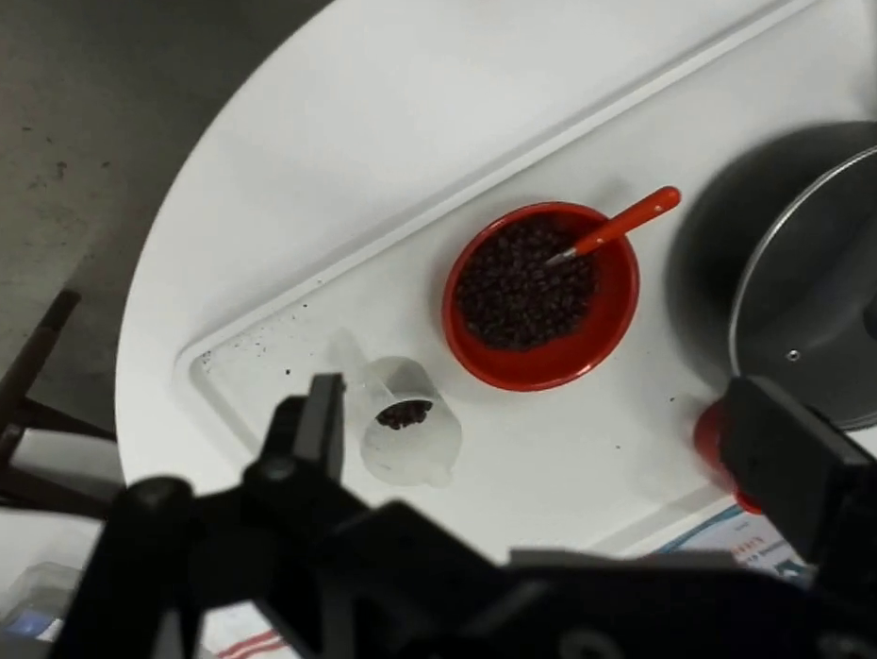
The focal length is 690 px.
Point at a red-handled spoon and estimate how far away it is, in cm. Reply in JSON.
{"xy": [630, 219], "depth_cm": 50.7}
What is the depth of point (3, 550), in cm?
84.2
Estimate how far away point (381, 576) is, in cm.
8.7
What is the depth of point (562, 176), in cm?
56.1
